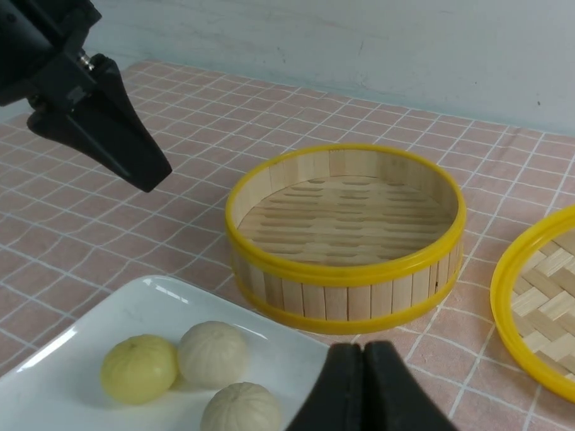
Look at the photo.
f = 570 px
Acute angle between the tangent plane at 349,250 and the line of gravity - 83°
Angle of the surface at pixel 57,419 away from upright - 88°
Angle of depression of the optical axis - 33°
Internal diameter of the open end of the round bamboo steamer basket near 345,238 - 21 cm
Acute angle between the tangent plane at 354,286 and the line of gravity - 3°
